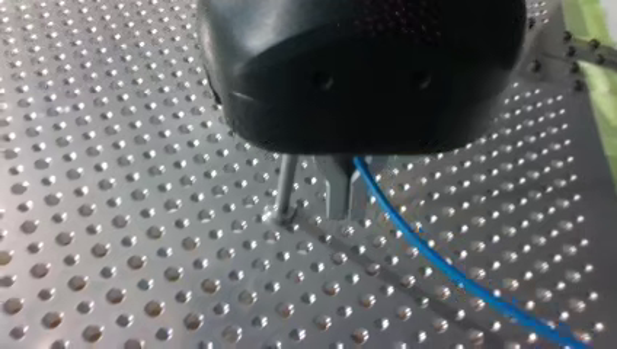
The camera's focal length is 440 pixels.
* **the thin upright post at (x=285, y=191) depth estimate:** 246 mm
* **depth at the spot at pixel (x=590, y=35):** 473 mm
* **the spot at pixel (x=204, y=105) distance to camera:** 312 mm
